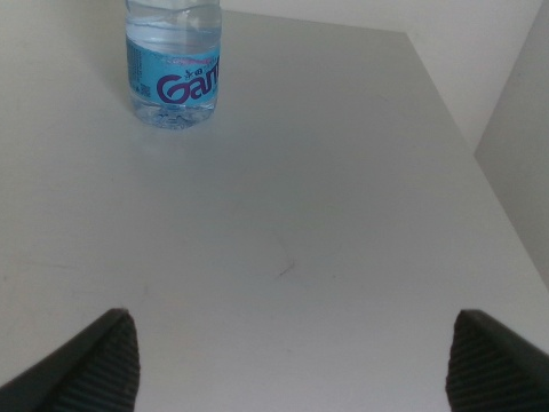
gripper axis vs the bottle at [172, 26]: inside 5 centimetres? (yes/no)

no

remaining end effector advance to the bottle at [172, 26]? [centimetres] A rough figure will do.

26 centimetres

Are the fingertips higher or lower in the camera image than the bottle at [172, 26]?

lower

